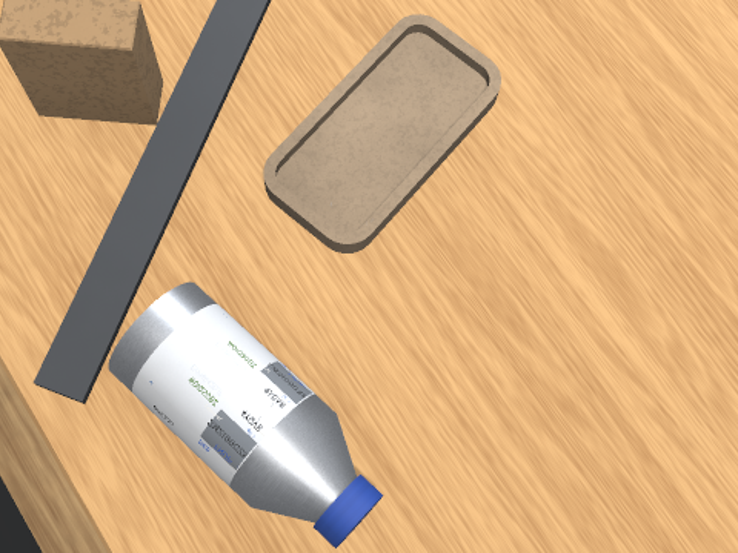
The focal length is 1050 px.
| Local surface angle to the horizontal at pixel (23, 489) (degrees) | 0 |
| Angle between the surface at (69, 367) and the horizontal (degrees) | 0 |
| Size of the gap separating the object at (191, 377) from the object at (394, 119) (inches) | 2.4 |
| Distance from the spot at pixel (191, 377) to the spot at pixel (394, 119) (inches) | 6.9 |
